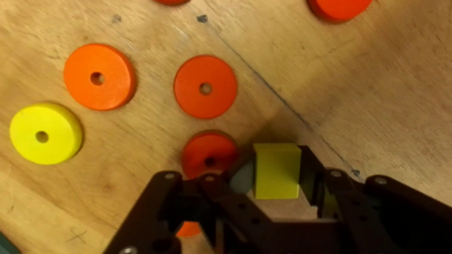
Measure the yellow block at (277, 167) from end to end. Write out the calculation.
Actual size ≈ 3.3 cm
Endpoints: (277, 143), (277, 198)
Size in the image = 198 - 143 = 55 px
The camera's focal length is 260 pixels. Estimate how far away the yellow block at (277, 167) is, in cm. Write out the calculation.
Depth = focal length × actual size / size in the image = 260 × 3.3 / 55 = 15.6 cm
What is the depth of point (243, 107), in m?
0.161
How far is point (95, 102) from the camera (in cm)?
14.4
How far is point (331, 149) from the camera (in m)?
0.174
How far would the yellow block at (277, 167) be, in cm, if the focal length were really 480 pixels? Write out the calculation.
Depth = focal length × actual size / size in the image = 480 × 3.3 / 55 = 28.8 cm
